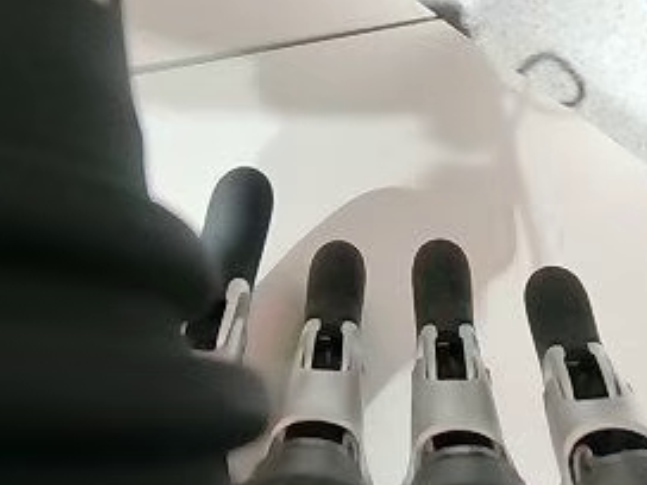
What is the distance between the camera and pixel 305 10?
1.046 ft

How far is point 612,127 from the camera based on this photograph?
0.55 meters

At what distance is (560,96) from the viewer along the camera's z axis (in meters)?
0.55

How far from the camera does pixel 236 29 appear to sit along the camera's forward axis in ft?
0.82
